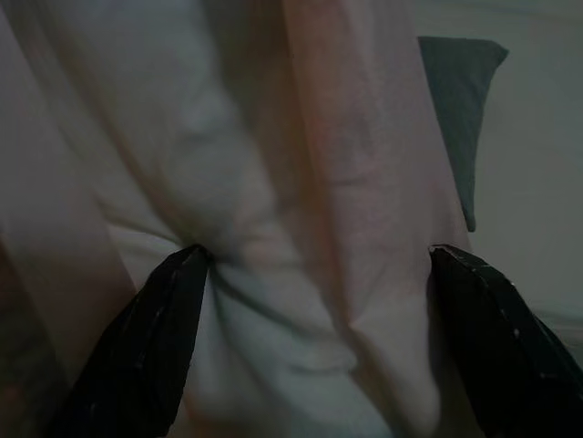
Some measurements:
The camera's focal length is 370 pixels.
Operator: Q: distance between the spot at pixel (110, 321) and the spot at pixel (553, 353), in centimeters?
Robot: About 9.3cm apart.
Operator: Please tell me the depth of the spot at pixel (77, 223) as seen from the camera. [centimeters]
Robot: Close to 9.2cm.
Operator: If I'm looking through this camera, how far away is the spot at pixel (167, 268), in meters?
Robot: Maybe 0.092m.
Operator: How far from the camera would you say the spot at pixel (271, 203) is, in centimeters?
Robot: About 9.6cm from the camera.
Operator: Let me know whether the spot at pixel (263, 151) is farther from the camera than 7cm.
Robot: yes
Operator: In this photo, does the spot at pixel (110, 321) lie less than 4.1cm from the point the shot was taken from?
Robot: no
